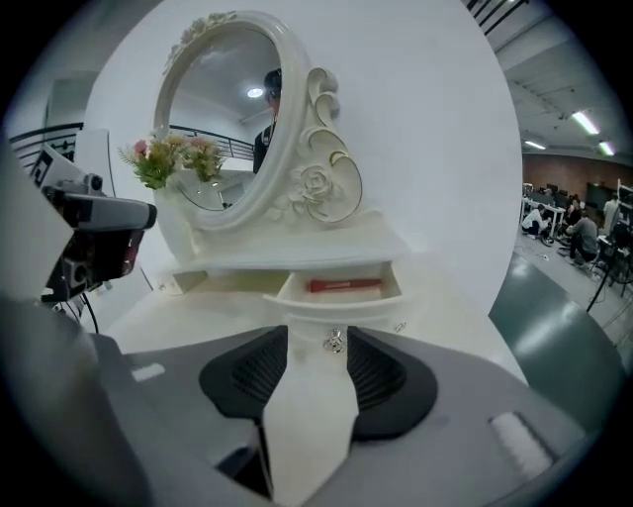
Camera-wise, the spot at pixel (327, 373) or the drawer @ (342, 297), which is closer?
The spot at pixel (327, 373) is nearer the lens.
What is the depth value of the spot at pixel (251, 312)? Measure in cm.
The camera is 26.3 centimetres from the spot at pixel (251, 312).
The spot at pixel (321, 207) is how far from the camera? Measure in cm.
28.5 centimetres.
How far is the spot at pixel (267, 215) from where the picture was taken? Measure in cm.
Approximately 32.4 centimetres.
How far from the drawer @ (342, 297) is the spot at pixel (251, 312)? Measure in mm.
They're about 174 millimetres apart.
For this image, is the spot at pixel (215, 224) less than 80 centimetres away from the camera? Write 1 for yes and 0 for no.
1
